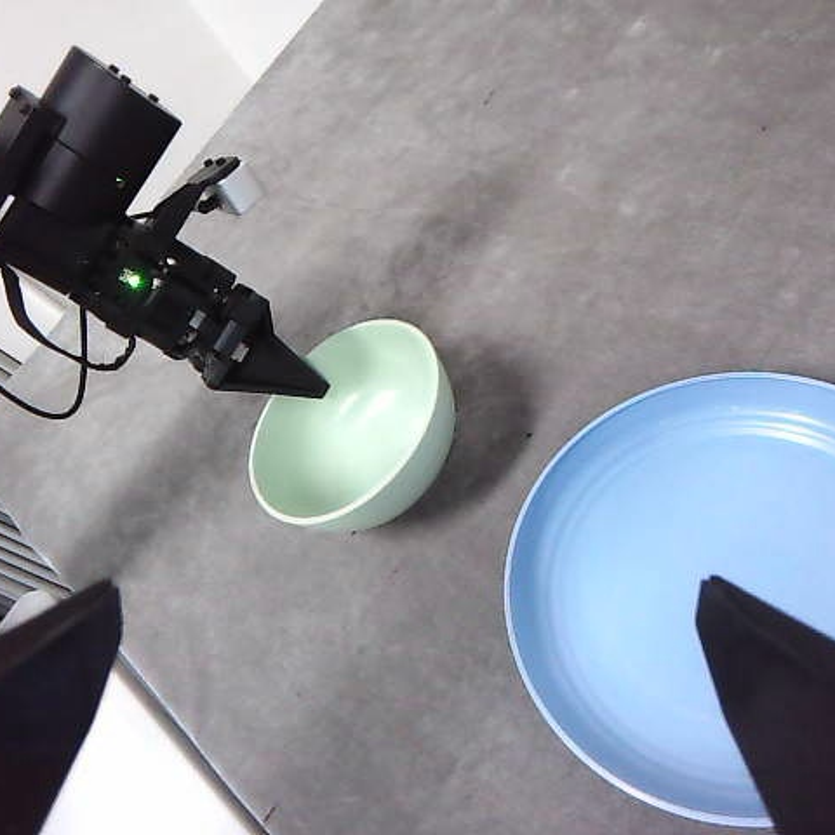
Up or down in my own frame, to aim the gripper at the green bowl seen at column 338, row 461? To aim directly at the green bowl seen at column 338, row 461, the end effector must shift, in its own frame, down.
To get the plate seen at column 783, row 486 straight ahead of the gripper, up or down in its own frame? For pointing at the plate seen at column 783, row 486, the required vertical shift in the end effector's frame is down.
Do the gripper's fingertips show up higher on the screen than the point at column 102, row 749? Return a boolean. True.
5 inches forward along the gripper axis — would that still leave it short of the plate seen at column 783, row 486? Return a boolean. True
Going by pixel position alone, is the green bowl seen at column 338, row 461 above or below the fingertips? In the photo, the green bowl seen at column 338, row 461 is above the fingertips.
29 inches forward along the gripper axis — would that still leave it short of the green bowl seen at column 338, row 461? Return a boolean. False
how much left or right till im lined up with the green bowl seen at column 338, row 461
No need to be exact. Measured sideways from the fingers, the position of the green bowl seen at column 338, row 461 is 2 inches left.
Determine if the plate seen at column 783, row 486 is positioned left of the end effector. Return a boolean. False
